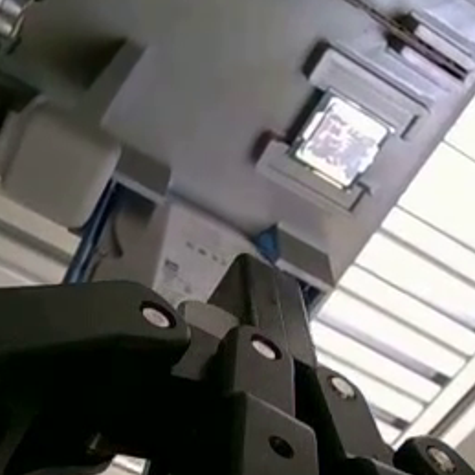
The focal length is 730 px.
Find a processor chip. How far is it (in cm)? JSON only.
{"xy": [342, 142], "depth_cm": 33.7}
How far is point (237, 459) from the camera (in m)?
0.084
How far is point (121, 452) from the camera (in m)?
0.111
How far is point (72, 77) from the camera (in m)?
0.336
